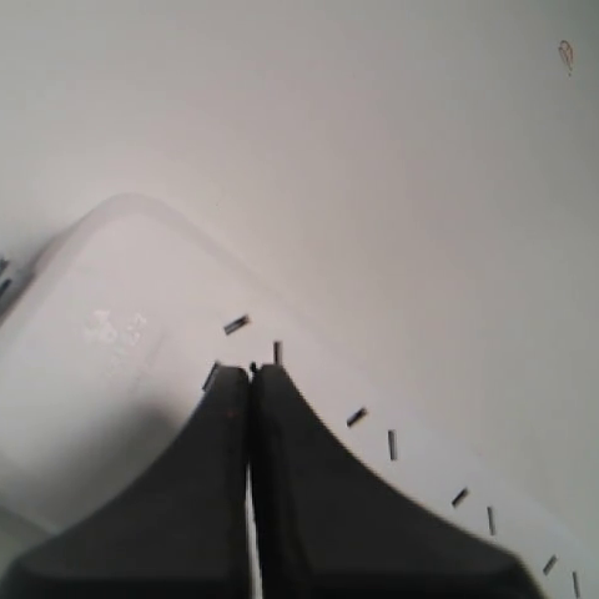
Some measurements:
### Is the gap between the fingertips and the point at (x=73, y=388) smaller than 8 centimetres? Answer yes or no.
Yes

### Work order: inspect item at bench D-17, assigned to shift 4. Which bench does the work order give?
Bench D-17

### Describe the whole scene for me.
A long white object with rounded corners and pairs of dark, angled slots lies on a plain pale surface. The dark jaws of a gripper reach in from the bottom of the view, over part of the object. A small reddish-brown mark shows on the surface near the top right.

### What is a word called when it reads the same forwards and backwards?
It is called a palindrome.

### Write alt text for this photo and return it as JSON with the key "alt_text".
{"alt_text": "Dark gripper jaws above a white, round-cornered object with slanted dark slots on a pale surface"}

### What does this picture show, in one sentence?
It shows a dark gripper over a long white object with angled dark slots, resting on a pale surface.

